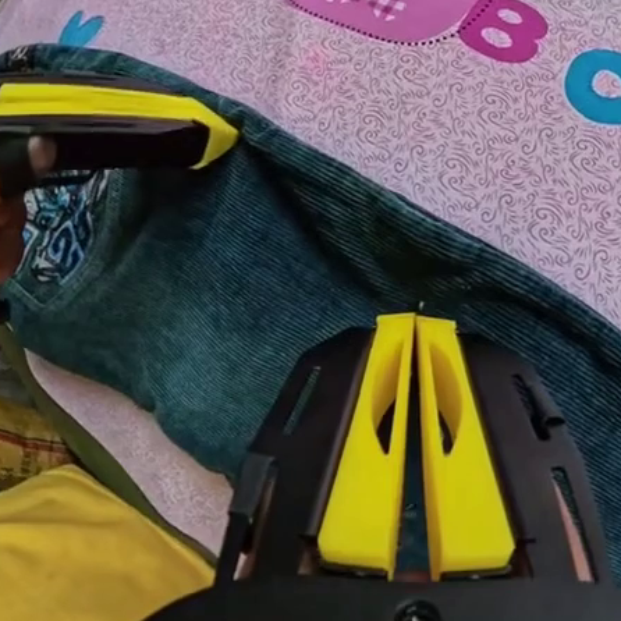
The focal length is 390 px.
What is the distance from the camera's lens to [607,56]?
0.09 meters

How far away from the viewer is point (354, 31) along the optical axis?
12.7cm

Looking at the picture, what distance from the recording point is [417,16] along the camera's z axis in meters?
0.12

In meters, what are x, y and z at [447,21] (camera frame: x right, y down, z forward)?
(0.042, -0.103, 0.110)

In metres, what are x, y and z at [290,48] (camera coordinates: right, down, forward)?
(-0.013, -0.103, 0.137)

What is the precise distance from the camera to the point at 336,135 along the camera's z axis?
13.1cm

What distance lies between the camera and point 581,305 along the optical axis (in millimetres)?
93

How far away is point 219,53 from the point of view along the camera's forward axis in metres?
0.15

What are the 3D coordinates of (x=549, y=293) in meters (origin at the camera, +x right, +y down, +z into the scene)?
(0.068, -0.005, 0.097)

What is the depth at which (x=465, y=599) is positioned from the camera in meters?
0.04

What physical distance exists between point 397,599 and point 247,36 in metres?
0.19

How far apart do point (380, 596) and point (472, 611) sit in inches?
0.52

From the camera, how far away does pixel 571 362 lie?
97mm

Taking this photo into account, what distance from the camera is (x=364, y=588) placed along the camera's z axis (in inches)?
1.87
